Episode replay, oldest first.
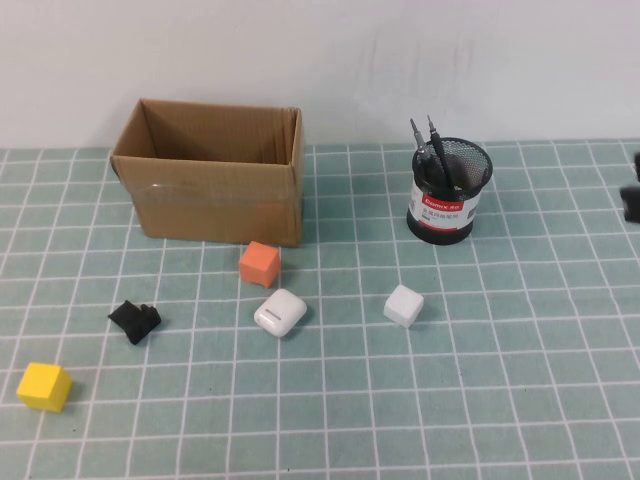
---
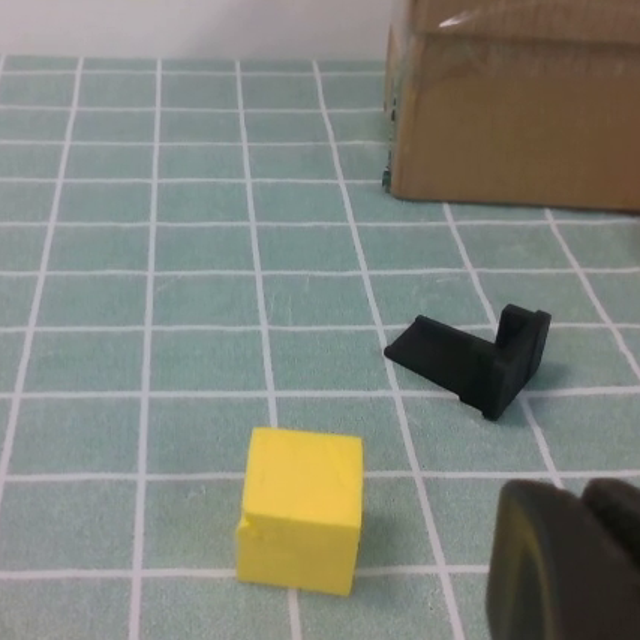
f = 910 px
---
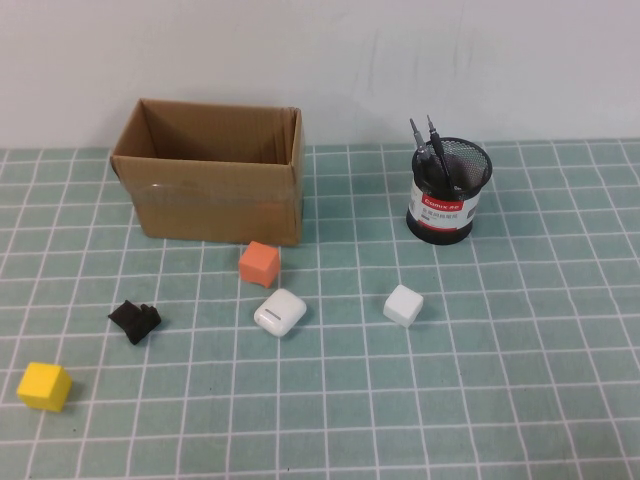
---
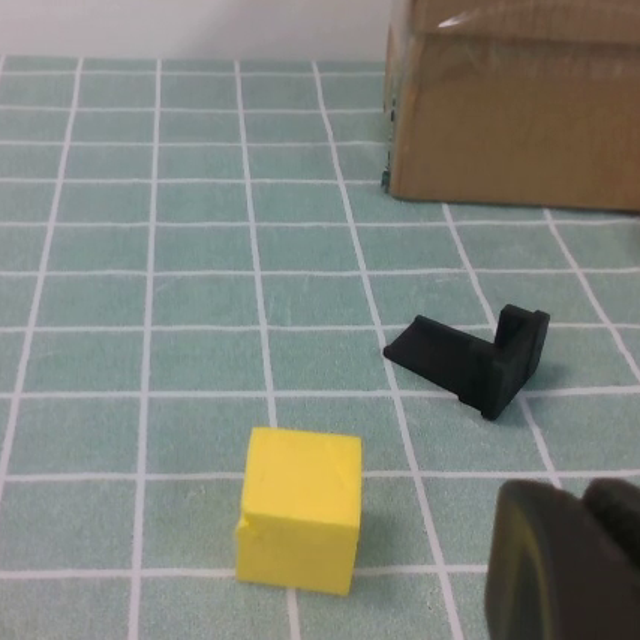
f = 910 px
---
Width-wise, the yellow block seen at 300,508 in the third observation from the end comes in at 34 millimetres.
